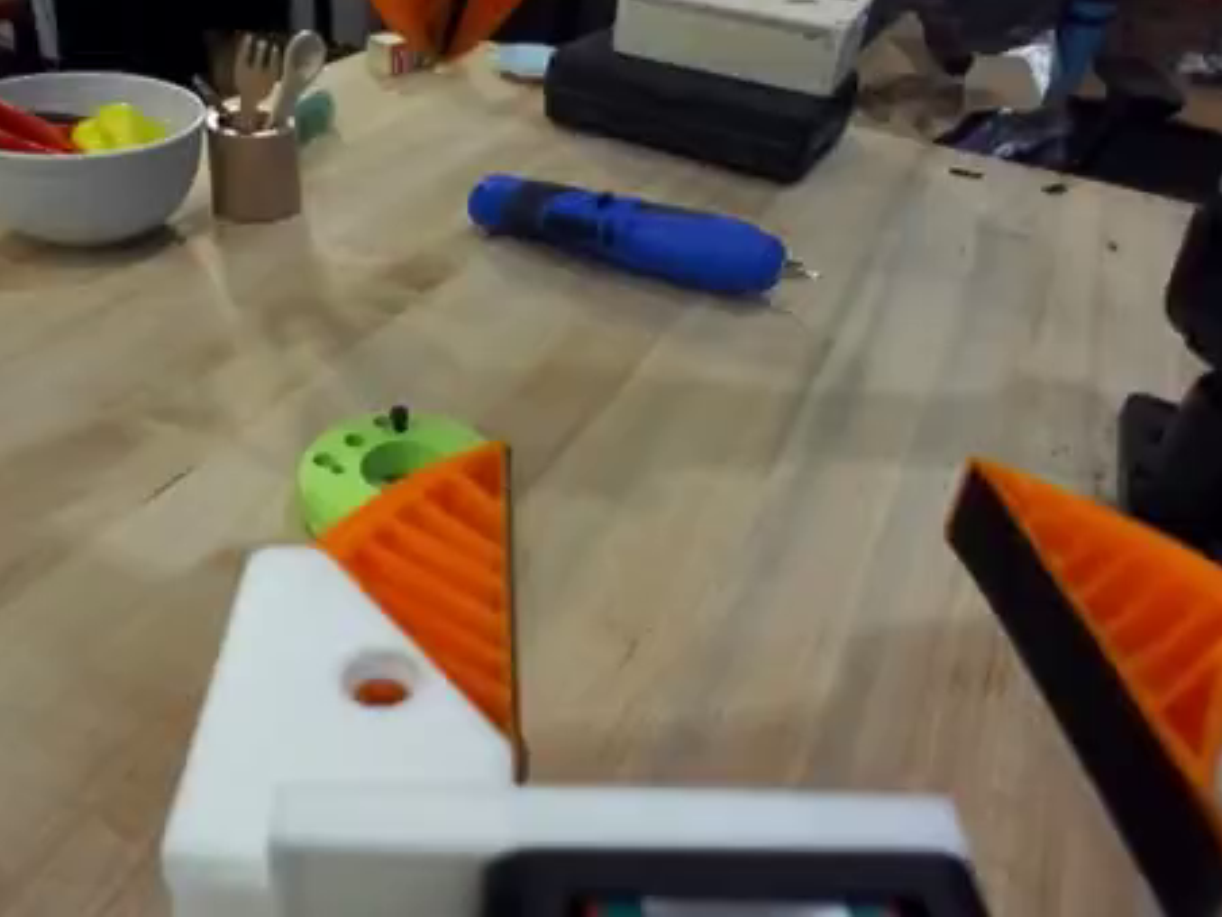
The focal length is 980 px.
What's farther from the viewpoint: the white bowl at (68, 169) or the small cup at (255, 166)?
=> The small cup is more distant.
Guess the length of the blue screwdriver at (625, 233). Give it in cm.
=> Roughly 20.5 centimetres.
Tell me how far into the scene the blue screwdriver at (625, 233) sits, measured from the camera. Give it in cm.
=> Roughly 61.0 centimetres.
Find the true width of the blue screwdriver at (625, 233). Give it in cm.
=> About 4.7 centimetres, judging by the image.
